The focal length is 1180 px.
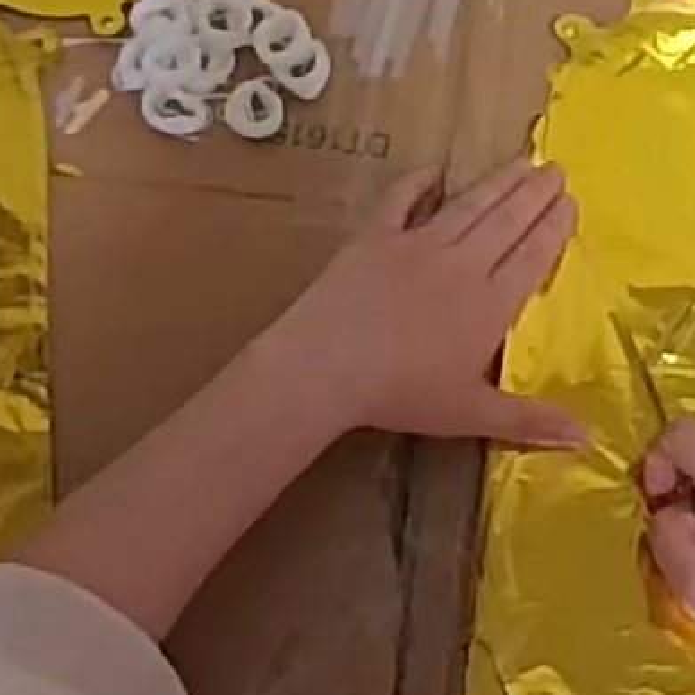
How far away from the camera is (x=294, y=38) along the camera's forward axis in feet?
1.821

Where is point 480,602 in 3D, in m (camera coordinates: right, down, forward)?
(0.054, 0.102, 0.475)

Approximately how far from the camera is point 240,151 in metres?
0.548

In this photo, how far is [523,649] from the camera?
0.465 m

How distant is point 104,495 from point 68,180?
180 millimetres

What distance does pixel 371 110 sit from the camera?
1.805ft

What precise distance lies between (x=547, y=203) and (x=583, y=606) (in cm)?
17.4

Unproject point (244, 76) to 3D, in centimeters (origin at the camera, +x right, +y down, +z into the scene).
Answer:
(-4.7, -12.6, 55.5)

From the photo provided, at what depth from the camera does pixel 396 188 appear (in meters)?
0.530

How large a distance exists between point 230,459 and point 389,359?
0.230 feet

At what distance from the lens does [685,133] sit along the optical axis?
0.530m

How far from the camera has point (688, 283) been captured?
0.502 metres

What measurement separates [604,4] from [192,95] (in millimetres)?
203

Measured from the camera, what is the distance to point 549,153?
0.537m

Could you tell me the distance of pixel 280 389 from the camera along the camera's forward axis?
434mm

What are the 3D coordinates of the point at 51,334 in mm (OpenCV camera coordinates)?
(-125, -6, 526)
